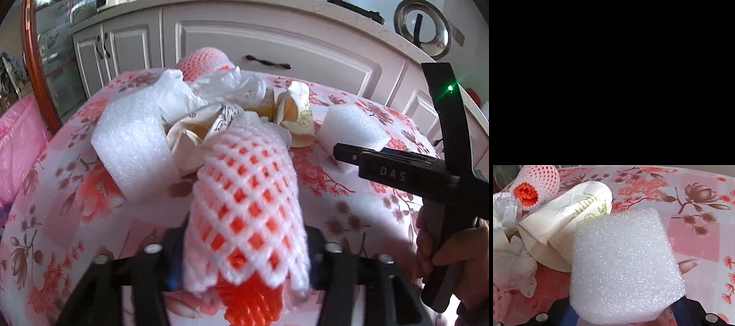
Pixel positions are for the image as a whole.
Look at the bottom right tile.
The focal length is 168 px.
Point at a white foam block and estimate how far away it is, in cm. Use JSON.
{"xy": [623, 265], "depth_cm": 9.0}
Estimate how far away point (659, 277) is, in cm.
8.4
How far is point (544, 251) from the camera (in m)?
0.14
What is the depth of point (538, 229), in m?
0.13
